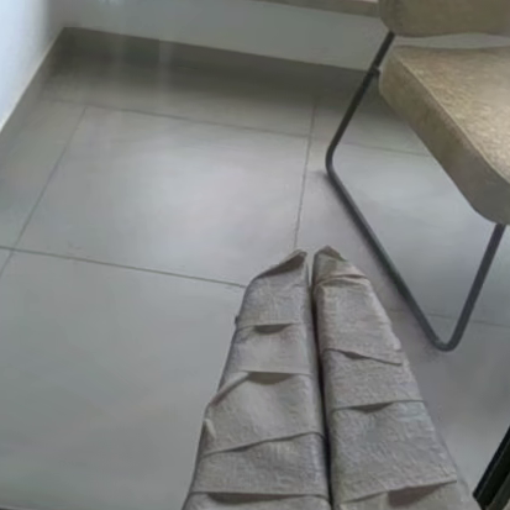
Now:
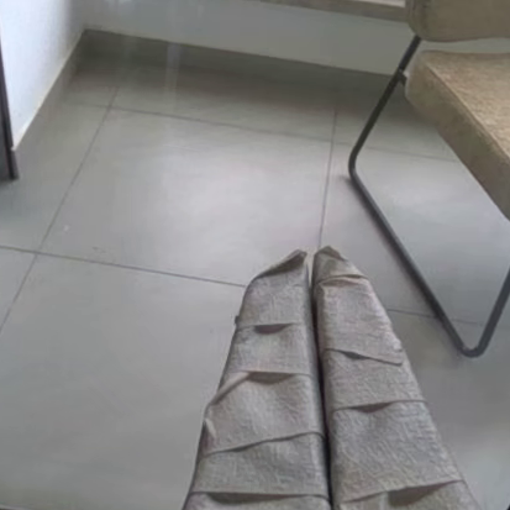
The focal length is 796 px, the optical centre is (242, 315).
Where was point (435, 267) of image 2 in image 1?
[409, 261]
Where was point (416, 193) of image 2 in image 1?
[392, 188]
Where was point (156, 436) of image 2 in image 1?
[128, 431]
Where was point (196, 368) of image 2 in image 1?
[170, 363]
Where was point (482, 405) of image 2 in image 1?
[455, 399]
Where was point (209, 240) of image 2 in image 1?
[185, 236]
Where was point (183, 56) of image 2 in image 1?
[162, 53]
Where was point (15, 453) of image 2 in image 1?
out of view
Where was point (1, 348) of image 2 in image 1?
out of view
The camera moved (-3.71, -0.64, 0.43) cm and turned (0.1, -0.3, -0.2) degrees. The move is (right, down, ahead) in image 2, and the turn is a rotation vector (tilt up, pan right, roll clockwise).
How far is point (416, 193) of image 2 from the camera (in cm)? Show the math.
Match in image 1: (392, 188)
Lens distortion: small
With the camera's turn undone = (392, 188) rotated by (-0.1, 0.3, 0.2) degrees = (397, 190)
Parallax in x = 397 - 416 = -19 px
Pixels from centre = 397 - 242 = 155 px
Depth = (focal length * move right - pixels from centre * move ahead) / parallax = (796 * (-3.71) - 155 * 0.43) / (-19) = (-2953.16 - 66.65) / (-19) = -3019.81 / (-19) = 158.9 cm
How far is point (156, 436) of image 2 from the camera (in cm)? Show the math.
Match in image 1: (128, 431)
Lens distortion: small
With the camera's turn undone = (128, 431) rotated by (-0.1, 0.3, 0.2) degrees = (132, 432)
Parallax in x = 132 - 156 = -24 px
Pixels from centre = 132 - 242 = -110 px
Depth = (focal length * move right - pixels from centre * move ahead) / parallax = (796 * (-3.71) - (-110) * 0.43) / (-24) = (-2953.16 - (-47.3)) / (-24) = -2905.86 / (-24) = 121.1 cm
